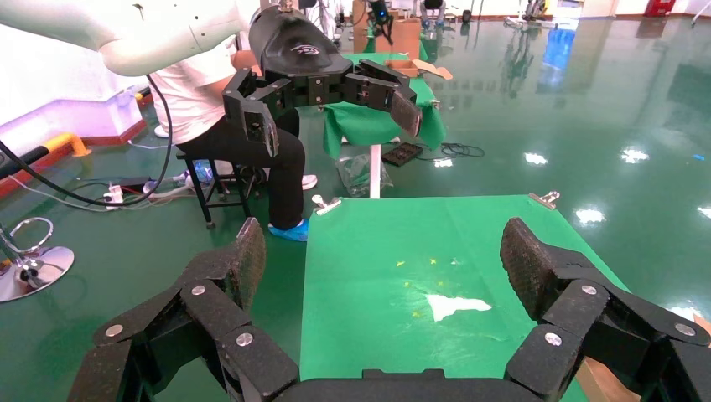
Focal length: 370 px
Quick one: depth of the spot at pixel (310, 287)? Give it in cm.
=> 81.1
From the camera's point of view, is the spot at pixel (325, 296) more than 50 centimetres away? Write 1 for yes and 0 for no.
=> 1
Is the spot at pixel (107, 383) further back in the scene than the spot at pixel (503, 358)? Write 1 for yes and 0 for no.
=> 0
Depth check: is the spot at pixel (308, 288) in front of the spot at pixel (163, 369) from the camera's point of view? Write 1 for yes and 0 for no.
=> 0
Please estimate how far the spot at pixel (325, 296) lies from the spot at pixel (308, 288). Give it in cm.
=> 4.7
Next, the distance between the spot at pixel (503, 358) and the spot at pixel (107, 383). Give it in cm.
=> 70.4
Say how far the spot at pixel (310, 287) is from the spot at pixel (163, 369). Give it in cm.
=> 73.4
